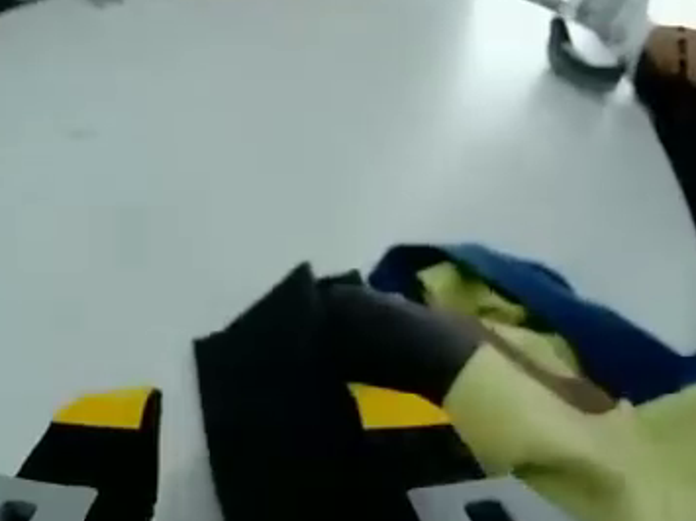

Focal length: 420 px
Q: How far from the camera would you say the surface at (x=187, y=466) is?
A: 15.0 cm
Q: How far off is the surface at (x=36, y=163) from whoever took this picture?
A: 24.7 cm
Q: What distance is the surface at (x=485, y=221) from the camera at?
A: 30.1 cm
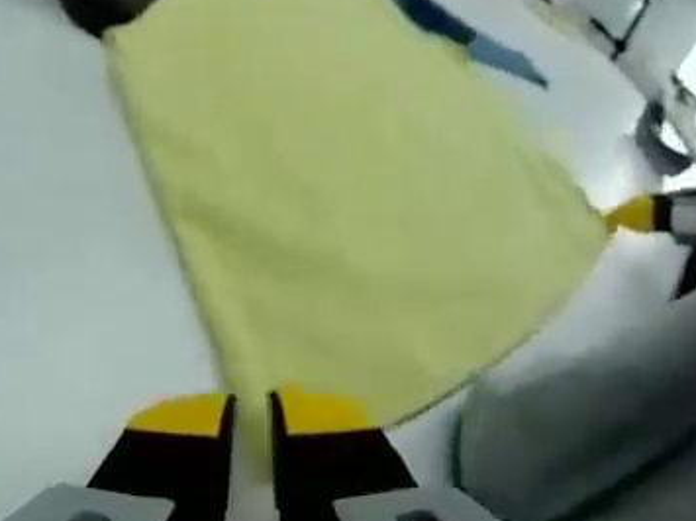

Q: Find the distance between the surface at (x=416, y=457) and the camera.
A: 16.2 cm
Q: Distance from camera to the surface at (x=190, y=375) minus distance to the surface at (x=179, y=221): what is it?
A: -2.7 cm
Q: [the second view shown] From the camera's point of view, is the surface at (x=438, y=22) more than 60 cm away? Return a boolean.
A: false
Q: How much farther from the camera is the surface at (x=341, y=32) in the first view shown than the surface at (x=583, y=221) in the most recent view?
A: 21.2 cm
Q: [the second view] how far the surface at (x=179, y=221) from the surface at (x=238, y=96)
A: 9.7 cm
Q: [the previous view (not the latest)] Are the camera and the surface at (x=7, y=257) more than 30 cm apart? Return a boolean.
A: false
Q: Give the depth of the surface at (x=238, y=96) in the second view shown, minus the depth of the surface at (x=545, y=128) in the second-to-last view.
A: -23.2 cm
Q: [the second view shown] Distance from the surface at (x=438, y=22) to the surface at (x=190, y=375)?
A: 44.5 cm
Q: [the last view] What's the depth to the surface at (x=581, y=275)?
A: 29.2 cm
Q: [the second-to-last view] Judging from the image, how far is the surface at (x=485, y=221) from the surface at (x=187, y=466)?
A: 25.1 cm
